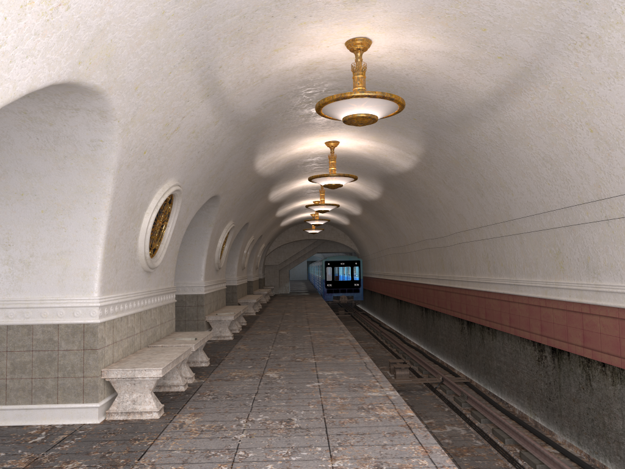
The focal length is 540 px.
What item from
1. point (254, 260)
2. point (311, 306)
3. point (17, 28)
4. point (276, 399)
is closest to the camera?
point (17, 28)

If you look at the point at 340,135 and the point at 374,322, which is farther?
the point at 374,322

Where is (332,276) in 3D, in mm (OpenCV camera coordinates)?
(1091, 2264, 28891)

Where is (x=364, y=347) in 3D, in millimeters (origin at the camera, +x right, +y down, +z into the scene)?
(1711, 3691, 17743)

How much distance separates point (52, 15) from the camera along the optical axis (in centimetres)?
312

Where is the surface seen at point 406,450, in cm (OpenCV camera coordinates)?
(75, 173, 435)

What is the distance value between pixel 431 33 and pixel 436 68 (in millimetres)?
855

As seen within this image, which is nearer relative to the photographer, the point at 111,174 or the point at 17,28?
the point at 17,28

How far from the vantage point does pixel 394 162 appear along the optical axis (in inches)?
454

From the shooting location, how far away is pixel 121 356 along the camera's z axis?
19.8 ft

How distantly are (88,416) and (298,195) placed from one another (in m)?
13.3

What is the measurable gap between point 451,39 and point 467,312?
281 inches

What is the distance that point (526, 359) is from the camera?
29.0 ft

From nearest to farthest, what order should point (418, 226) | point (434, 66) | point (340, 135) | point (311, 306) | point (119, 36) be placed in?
point (119, 36), point (434, 66), point (340, 135), point (418, 226), point (311, 306)

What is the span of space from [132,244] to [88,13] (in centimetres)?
336

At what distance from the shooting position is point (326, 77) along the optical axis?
23.4ft

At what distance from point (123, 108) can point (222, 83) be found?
1570mm

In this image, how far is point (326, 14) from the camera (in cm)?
534

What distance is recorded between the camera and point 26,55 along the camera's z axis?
3131 mm

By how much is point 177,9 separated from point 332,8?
1.72 meters

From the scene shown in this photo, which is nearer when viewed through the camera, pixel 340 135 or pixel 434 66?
pixel 434 66

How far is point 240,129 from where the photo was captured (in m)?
7.85

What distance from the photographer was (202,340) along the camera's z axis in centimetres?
775
